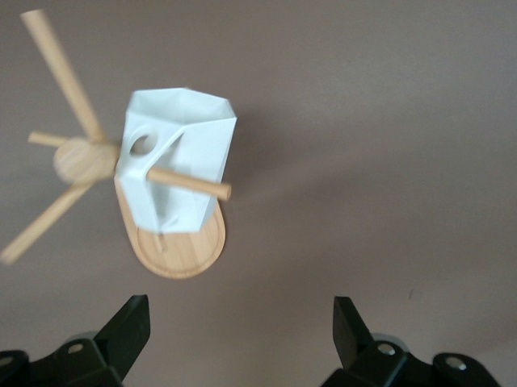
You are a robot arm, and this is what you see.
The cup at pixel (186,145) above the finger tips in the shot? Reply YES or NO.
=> YES
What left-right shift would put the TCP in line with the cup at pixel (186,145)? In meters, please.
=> Left: 0.041 m
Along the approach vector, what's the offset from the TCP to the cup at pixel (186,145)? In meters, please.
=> ~0.059 m
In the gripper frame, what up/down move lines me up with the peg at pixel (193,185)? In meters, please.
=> Up: 0.066 m
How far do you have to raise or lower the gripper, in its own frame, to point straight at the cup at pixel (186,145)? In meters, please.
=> Up: 0.093 m
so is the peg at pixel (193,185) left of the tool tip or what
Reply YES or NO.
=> YES
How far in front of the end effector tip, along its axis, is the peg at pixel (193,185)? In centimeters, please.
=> ~3.6 cm
